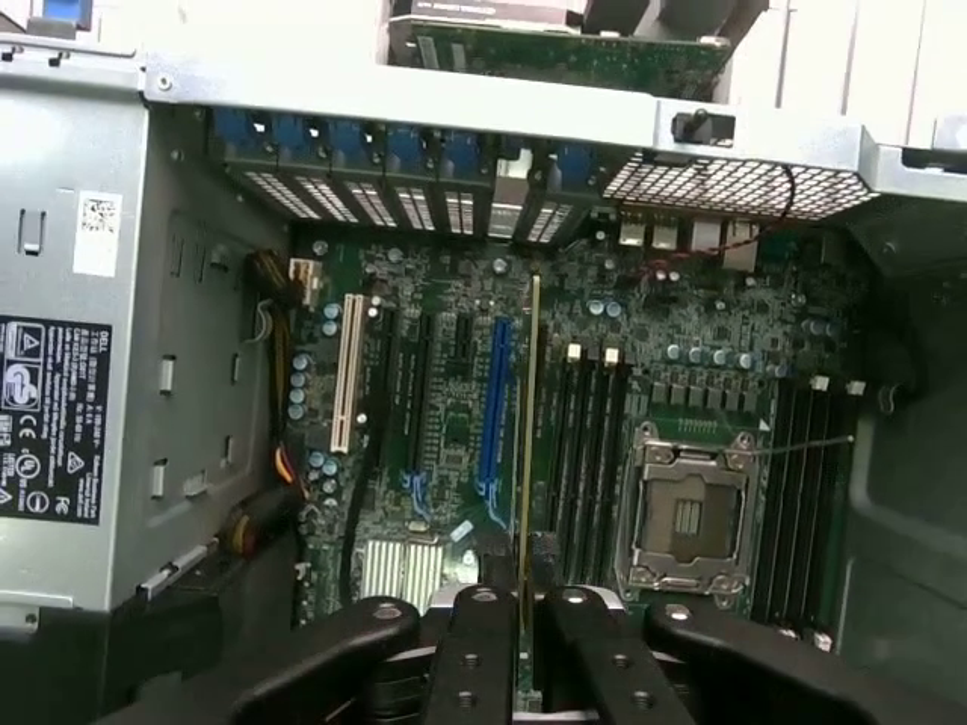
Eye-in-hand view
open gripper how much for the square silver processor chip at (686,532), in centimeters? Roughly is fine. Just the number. 8
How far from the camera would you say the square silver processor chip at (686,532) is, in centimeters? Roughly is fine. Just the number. 34
